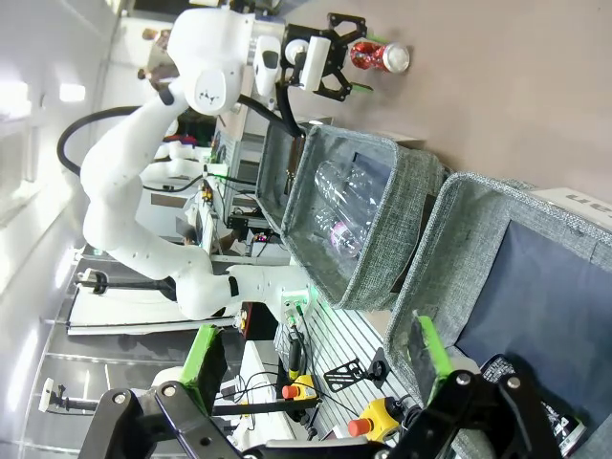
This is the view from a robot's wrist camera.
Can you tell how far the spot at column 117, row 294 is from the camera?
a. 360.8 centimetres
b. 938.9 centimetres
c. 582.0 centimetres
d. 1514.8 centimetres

a. 360.8 centimetres

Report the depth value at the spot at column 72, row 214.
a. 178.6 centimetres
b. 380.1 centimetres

b. 380.1 centimetres

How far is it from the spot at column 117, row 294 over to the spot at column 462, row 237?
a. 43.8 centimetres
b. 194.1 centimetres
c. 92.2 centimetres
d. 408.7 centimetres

d. 408.7 centimetres

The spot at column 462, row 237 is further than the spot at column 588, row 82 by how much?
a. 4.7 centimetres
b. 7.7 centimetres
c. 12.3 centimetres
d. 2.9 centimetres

c. 12.3 centimetres

